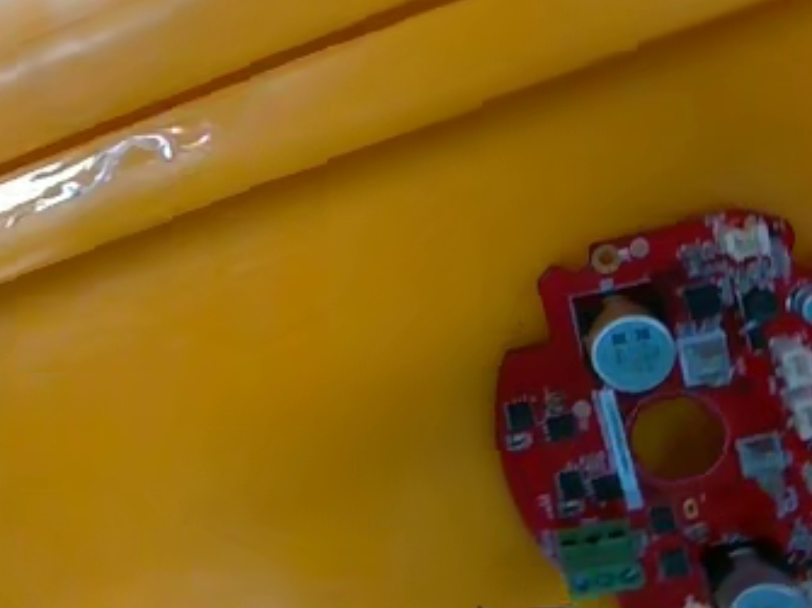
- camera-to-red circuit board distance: 19.8 cm.
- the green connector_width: 1.6 cm.
